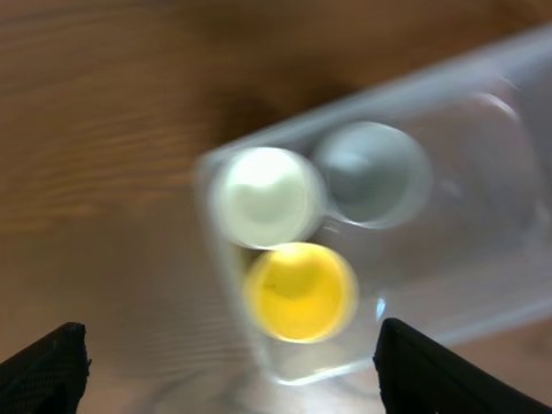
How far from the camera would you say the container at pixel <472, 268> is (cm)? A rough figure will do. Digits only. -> 36
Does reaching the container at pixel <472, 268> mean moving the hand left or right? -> right
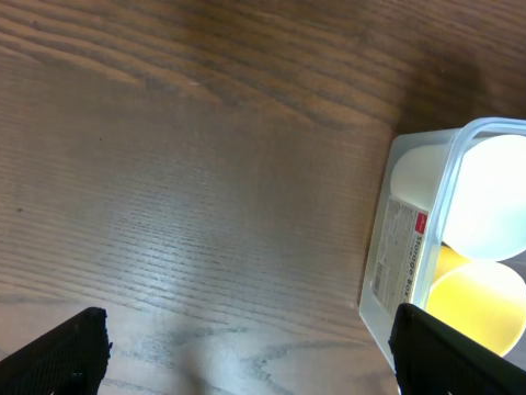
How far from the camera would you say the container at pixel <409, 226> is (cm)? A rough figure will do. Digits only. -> 24
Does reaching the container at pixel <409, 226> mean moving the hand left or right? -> right
